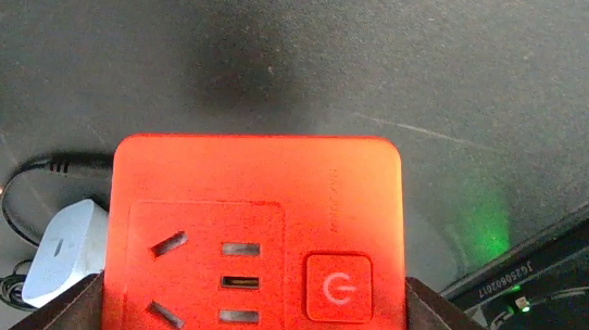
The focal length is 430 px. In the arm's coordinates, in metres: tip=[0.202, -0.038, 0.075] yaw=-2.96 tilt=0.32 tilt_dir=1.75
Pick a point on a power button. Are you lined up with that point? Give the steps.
Power button: pixel (338, 279)
Where the gripper would land: (251, 296)
Error right in the image ≈ 0.016 m
Error up in the image ≈ 0.016 m
Image right, in the arm's axes = (cos(yaw), sin(yaw)) = (cos(-2.96), sin(-2.96)) = (-0.984, -0.181)
Image up, in the arm's axes = (-sin(yaw), cos(yaw)) = (0.181, -0.984)
Move = error right × image right + error up × image up = 0.016 × (-0.984, -0.181) + 0.016 × (0.181, -0.984) = (-0.013, -0.019) m
Target = tip + move = (0.202, -0.038) + (-0.013, -0.019) = (0.189, -0.057) m
Length of the move = √((-0.013)² + (-0.019)²) = 0.023 m
Lined up (within 0.02 m)? 0.023 ≥ 0.02, so no
